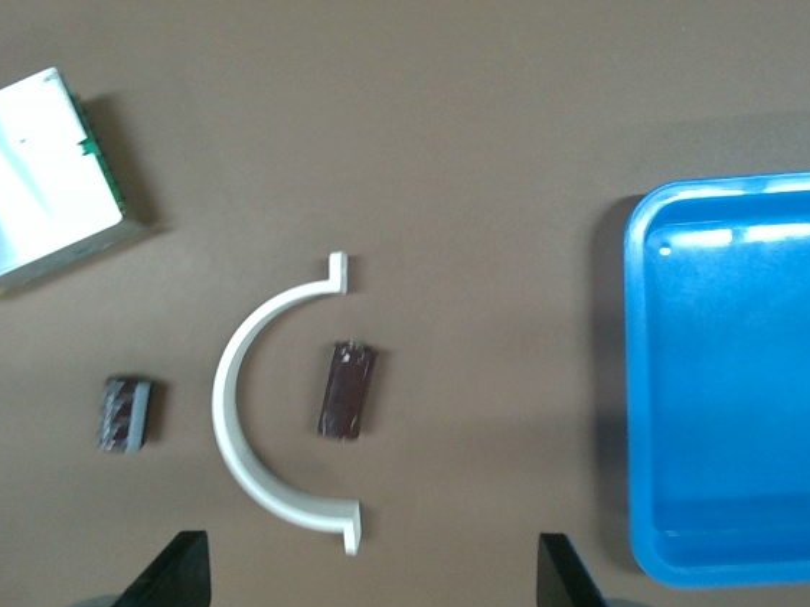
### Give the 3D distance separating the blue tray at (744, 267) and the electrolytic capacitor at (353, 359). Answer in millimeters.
267 millimeters

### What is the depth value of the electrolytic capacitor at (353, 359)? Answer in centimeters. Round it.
37 centimeters

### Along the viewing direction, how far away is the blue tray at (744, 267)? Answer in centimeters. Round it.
37 centimeters

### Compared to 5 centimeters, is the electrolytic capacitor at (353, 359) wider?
no

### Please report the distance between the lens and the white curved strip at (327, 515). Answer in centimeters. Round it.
38 centimeters

